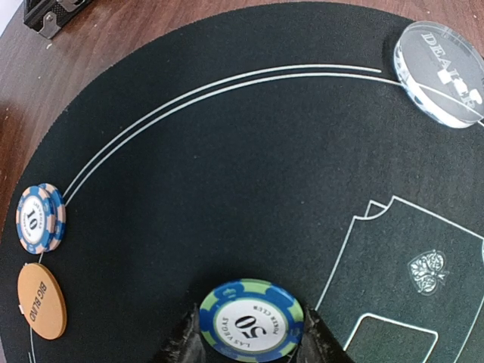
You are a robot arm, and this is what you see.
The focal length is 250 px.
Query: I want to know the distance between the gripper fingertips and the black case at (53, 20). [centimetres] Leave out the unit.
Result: 24.7
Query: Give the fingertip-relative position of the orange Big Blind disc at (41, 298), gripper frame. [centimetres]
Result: left by 12.5, then down by 1.7, then forward by 0.7
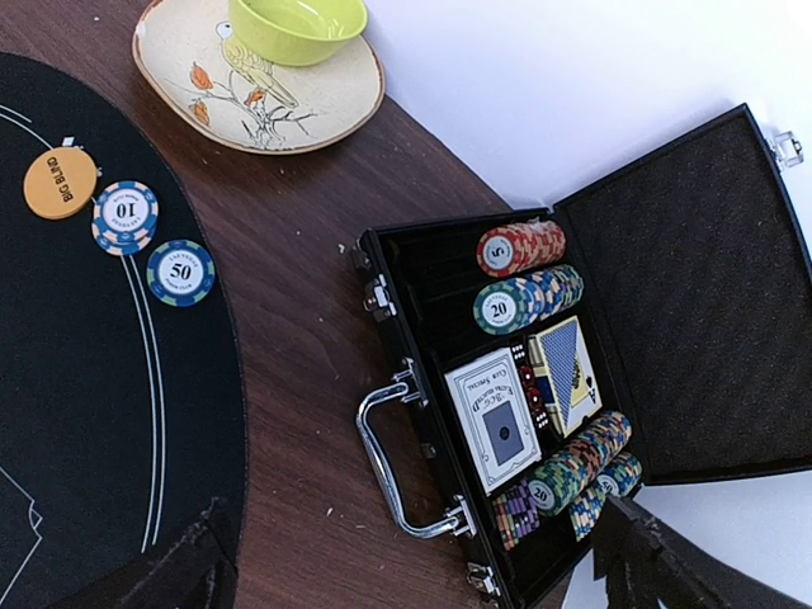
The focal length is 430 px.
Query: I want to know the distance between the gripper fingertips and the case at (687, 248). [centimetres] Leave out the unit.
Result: 32.6
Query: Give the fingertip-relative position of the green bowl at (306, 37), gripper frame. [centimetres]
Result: left by 7.4, then up by 15.1, then forward by 23.6
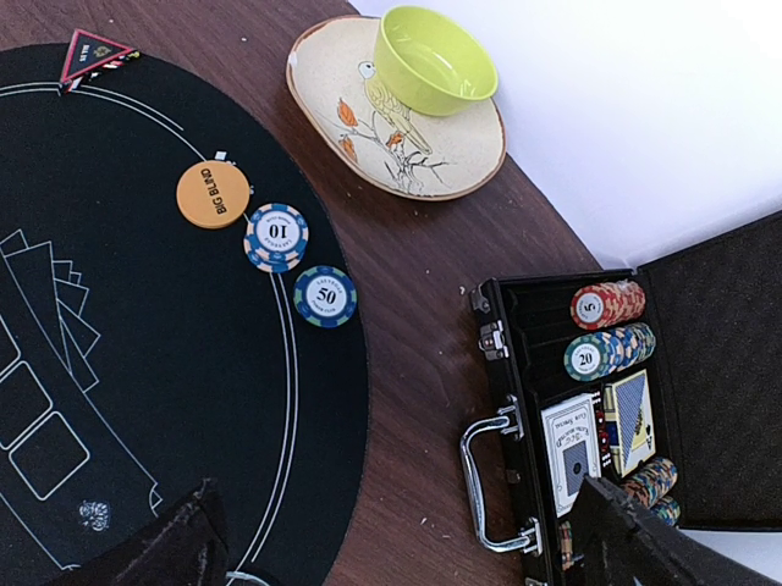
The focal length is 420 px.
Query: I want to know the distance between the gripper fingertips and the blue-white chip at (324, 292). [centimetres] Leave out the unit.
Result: 18.0
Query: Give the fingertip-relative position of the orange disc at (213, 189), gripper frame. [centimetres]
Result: left by 12.0, then up by 4.8, then forward by 18.6
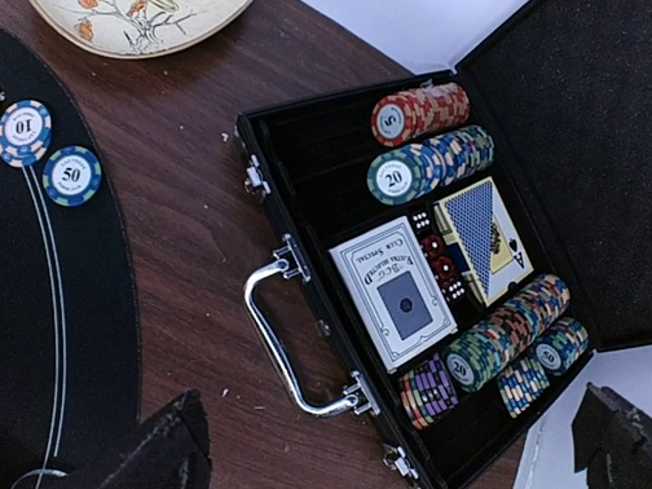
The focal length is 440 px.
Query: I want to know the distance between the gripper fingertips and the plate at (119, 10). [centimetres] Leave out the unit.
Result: 33.6
